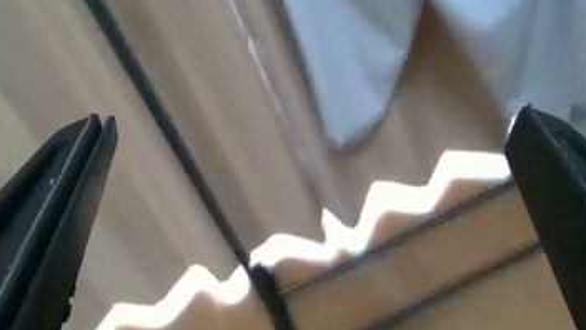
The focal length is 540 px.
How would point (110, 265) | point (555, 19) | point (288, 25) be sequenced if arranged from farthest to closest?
point (110, 265) → point (288, 25) → point (555, 19)

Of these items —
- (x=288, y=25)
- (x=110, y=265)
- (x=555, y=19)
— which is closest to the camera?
(x=555, y=19)

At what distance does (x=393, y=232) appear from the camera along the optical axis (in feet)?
3.835

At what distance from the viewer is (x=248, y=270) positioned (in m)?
0.945

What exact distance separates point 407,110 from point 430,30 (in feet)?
0.539

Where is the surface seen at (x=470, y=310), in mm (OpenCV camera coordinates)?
(311, 256, 985)

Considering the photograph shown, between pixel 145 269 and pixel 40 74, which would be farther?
pixel 145 269

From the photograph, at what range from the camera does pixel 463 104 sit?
109.3cm

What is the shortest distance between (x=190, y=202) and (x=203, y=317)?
291 millimetres

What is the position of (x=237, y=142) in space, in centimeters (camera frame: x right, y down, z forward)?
(-10.7, -4.4, 103.7)

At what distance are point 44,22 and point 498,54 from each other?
0.667 m

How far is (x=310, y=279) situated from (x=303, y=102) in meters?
0.393

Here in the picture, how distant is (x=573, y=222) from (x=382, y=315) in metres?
0.945

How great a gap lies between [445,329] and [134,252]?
615 millimetres

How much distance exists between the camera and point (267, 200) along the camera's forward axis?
1132 millimetres

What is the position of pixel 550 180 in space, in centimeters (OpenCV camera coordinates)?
(6.8, 0.4, 14.7)

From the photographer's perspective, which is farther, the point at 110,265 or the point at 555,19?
the point at 110,265

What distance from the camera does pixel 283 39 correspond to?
905 mm

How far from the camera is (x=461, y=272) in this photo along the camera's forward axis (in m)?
1.046

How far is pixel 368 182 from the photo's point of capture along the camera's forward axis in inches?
45.39

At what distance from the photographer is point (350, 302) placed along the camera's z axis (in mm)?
1085

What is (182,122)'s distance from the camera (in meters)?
0.991

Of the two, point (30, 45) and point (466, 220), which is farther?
point (466, 220)
